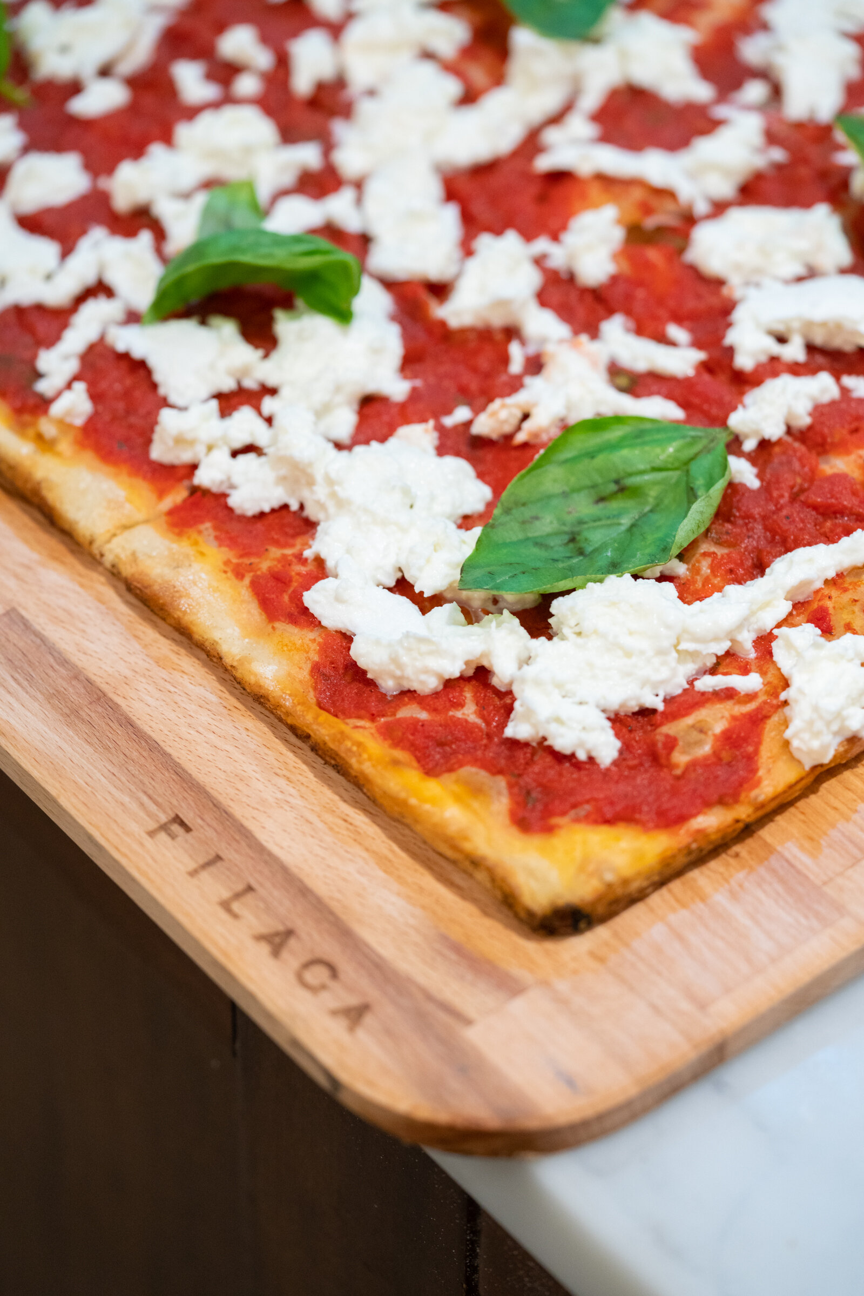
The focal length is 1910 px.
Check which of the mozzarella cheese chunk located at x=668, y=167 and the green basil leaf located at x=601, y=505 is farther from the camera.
The mozzarella cheese chunk
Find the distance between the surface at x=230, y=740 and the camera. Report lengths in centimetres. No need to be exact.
Roughly 35 cm
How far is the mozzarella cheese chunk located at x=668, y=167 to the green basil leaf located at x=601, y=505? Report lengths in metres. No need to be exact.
Roughly 0.12 m
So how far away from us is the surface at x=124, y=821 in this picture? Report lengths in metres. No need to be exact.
Roughly 0.33 m
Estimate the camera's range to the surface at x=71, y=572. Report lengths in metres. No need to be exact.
Roughly 0.38 m
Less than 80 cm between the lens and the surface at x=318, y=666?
Yep
